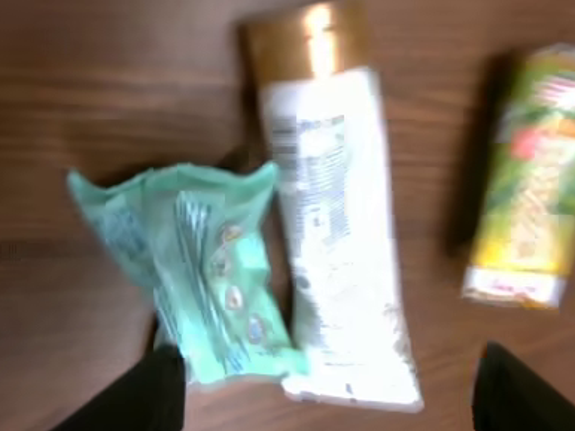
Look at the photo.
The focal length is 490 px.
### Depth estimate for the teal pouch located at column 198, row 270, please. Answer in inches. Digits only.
7.0

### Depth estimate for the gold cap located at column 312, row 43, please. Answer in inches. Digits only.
7.1

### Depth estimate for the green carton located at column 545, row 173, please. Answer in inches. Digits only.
9.5

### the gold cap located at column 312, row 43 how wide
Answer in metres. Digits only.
0.026

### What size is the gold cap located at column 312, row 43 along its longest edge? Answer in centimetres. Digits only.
4.7

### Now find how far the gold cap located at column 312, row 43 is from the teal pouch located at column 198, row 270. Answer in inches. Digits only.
3.7

